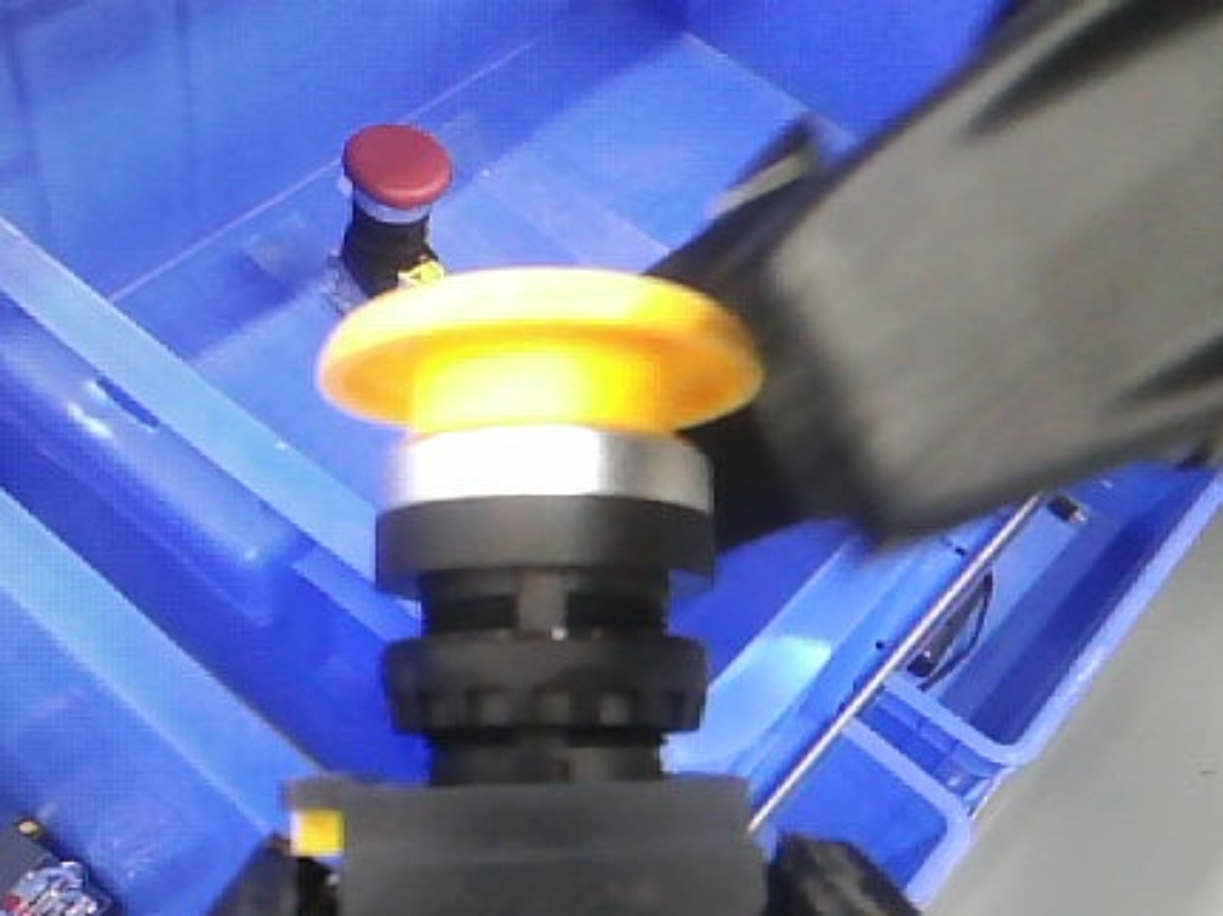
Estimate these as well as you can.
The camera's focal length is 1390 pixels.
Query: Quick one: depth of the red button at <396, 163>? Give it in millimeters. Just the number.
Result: 494
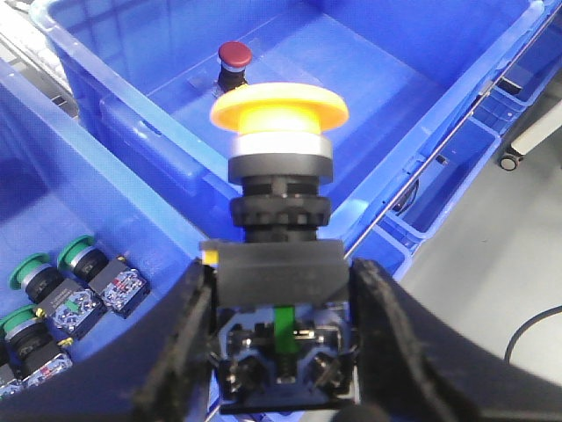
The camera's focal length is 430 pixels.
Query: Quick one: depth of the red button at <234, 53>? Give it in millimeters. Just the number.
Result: 495
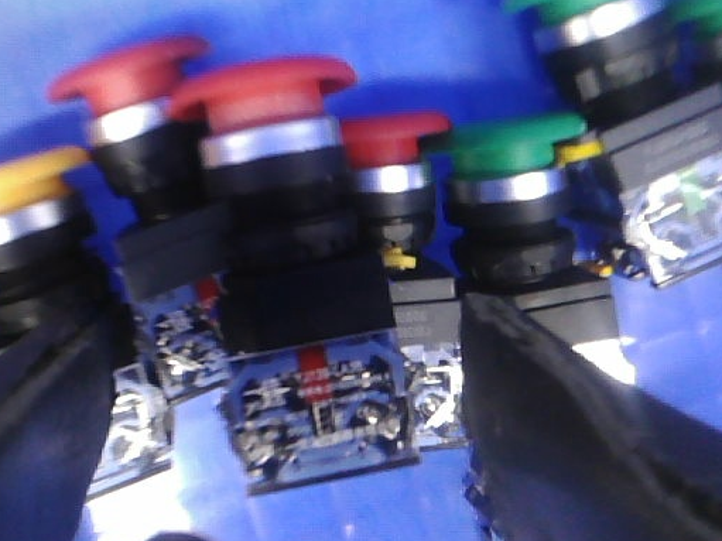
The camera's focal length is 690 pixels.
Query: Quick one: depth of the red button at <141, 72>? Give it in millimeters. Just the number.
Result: 147
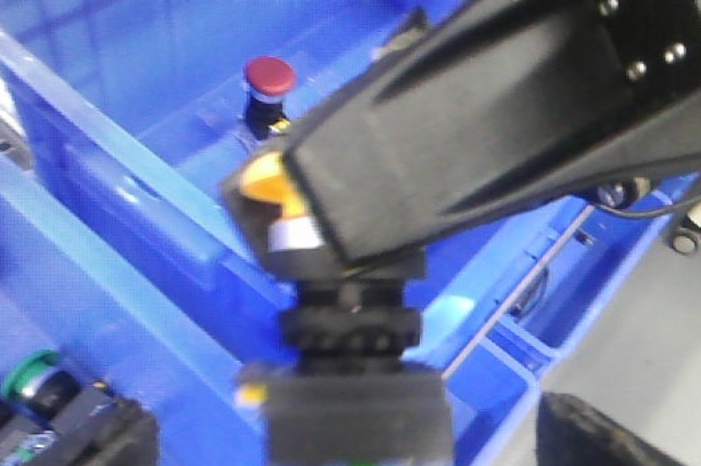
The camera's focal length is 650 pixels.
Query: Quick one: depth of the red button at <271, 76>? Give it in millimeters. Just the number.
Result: 493
